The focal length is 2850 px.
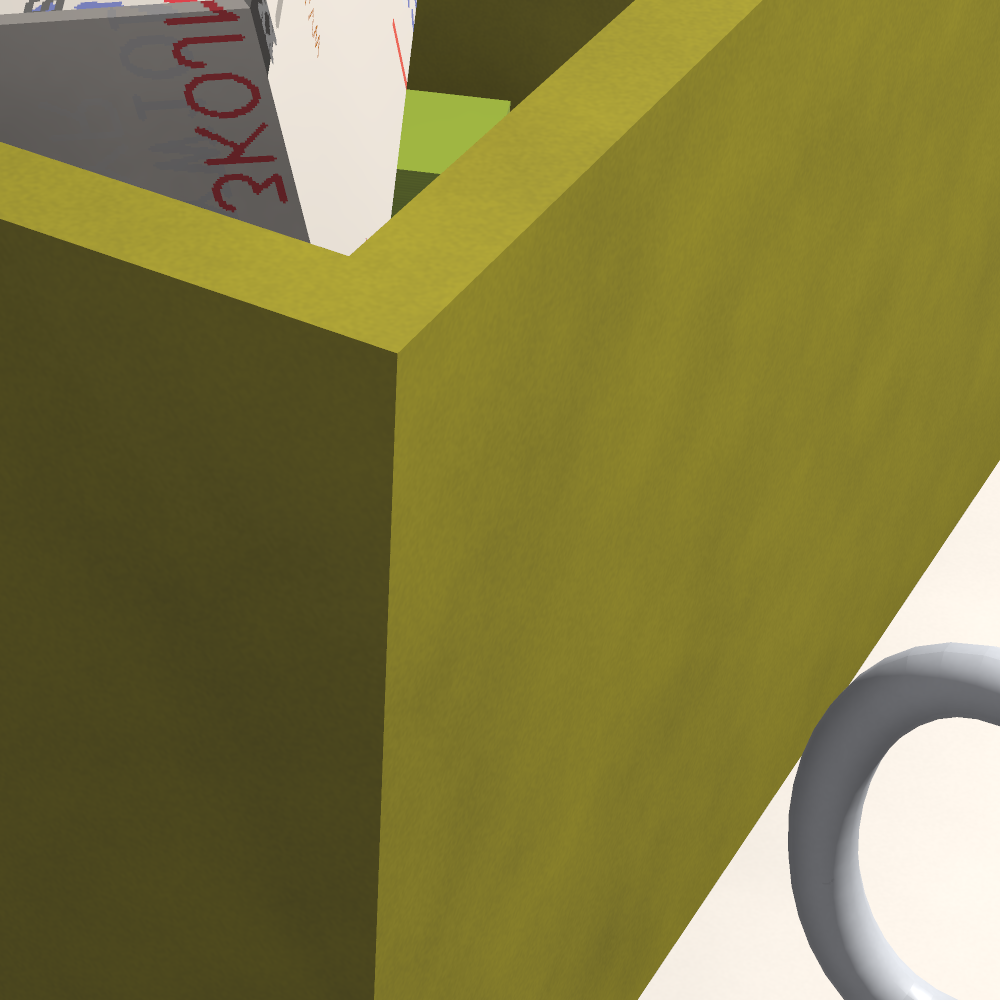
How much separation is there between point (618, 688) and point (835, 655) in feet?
0.382

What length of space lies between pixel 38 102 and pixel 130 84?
0.037 ft

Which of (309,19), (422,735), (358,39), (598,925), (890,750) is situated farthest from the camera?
(890,750)

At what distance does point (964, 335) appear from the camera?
50.0 centimetres

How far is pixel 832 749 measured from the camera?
38.2cm

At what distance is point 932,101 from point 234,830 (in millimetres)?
171

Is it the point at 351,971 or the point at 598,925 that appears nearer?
the point at 351,971

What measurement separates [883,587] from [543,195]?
217 mm

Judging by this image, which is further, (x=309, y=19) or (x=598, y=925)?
(x=598, y=925)

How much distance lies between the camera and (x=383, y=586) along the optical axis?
29.6 cm

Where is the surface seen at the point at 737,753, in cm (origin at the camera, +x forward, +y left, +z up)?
(45.0, -3.7, -4.0)

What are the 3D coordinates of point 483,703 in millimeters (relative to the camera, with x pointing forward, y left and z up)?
(334, 2, -24)

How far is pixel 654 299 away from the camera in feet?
1.125

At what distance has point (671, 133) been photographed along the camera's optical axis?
0.329 metres

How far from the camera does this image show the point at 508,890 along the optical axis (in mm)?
365

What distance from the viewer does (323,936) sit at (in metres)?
0.331

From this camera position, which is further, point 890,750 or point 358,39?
point 890,750

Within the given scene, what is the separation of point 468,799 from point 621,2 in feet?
0.942

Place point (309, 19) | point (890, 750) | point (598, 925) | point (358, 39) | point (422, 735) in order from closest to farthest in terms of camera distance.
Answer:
1. point (422, 735)
2. point (309, 19)
3. point (358, 39)
4. point (598, 925)
5. point (890, 750)

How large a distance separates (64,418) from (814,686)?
207 millimetres

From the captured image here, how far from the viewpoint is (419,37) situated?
24.35 inches

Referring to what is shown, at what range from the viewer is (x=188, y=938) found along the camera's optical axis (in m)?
0.343

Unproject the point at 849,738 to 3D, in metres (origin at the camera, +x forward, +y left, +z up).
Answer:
(0.379, -0.046, -0.032)
